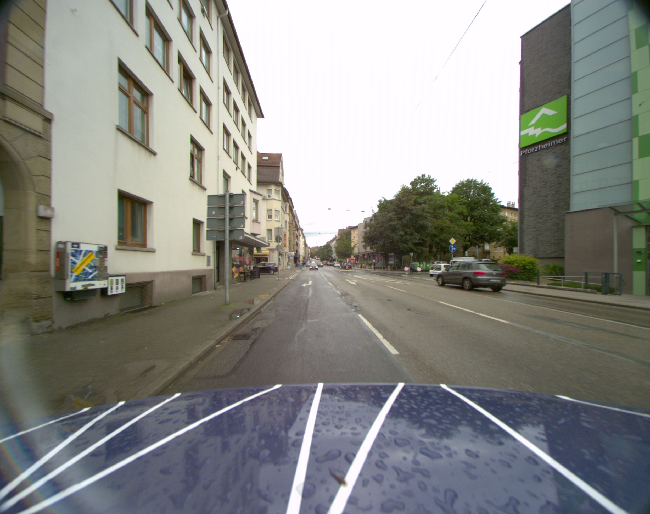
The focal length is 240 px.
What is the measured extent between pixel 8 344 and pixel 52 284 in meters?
1.23

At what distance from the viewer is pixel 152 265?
25.9 ft

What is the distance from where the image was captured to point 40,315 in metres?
4.56

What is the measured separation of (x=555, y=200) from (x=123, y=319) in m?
27.7

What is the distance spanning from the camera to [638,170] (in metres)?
14.6

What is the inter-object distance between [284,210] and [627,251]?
40001mm

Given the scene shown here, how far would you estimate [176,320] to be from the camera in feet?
21.7

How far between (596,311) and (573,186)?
13571mm

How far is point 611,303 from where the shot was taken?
992cm

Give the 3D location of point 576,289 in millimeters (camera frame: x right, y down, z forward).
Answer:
(14894, 1959, 14331)

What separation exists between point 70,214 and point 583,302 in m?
17.5

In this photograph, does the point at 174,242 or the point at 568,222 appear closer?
the point at 174,242

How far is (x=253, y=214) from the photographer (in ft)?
67.2

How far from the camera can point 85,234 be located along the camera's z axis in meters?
5.56

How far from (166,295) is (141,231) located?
94.1 inches

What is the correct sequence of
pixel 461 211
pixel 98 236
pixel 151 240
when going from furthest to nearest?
pixel 461 211
pixel 151 240
pixel 98 236

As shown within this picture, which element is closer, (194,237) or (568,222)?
(194,237)

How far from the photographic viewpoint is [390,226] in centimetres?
4024

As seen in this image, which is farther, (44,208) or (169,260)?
(169,260)

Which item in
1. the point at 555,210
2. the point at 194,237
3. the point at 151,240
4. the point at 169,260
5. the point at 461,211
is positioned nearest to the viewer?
the point at 151,240

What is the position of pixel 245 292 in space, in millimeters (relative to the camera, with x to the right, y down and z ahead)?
(-4346, 1930, 12766)

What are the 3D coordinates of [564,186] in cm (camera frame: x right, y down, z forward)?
(1844, -537, 1886)

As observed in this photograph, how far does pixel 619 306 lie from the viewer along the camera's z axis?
926 centimetres
